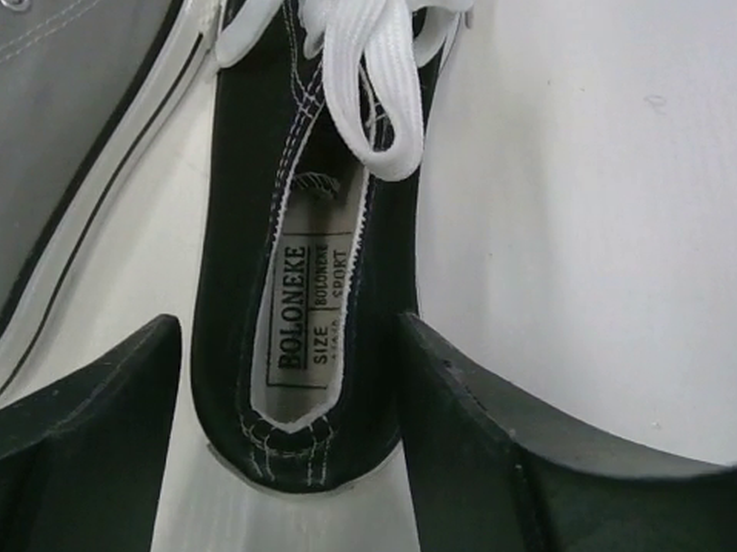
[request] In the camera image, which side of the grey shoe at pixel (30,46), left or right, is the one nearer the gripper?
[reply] right
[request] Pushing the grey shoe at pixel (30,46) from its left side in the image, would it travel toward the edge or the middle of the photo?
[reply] the middle
